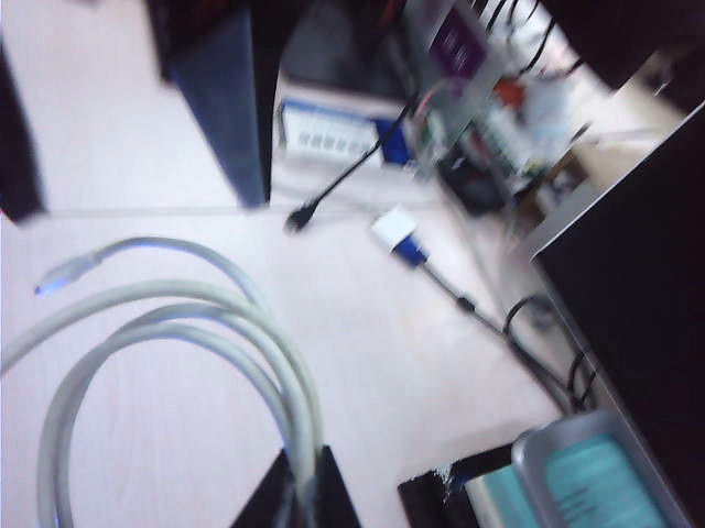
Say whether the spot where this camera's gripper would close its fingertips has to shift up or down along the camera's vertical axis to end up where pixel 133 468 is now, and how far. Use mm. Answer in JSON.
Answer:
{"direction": "down", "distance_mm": 122}

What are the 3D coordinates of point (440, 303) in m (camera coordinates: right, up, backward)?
(0.099, -0.050, -0.608)

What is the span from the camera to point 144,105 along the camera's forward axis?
0.60m

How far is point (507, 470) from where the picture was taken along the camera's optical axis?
1.319ft

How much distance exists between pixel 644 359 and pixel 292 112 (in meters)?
0.50

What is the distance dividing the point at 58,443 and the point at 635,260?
35.5 cm

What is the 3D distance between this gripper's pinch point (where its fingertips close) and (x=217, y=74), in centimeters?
14.1

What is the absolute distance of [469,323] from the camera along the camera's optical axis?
60.7cm

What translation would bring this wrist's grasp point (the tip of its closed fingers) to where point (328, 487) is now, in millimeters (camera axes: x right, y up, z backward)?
(4, 0, 13)

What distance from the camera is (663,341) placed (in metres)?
0.34

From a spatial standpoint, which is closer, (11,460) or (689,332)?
(689,332)

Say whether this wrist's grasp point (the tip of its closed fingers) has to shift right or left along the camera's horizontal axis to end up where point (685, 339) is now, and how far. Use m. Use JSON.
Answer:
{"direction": "right", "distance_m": 0.219}

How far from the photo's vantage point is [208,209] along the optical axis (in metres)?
0.56

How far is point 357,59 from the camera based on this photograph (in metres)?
0.82

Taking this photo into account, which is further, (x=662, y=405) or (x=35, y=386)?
(x=35, y=386)

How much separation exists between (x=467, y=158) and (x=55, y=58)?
546 mm

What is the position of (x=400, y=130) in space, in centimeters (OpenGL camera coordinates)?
(6.1, 19.5, -73.8)

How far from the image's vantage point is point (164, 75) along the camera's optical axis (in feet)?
2.12

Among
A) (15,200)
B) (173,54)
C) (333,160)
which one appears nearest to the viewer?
(15,200)

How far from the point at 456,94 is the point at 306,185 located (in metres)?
0.28

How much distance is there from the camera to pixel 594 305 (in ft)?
1.25

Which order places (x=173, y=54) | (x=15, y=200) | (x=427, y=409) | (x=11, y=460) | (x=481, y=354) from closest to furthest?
(x=15, y=200), (x=173, y=54), (x=11, y=460), (x=427, y=409), (x=481, y=354)

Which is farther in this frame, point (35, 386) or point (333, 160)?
point (333, 160)

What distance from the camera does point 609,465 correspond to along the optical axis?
0.44m

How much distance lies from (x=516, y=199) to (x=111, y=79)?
1.829ft

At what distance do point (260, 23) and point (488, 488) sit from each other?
0.38m

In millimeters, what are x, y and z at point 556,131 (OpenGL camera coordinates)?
(297, 197, -756)
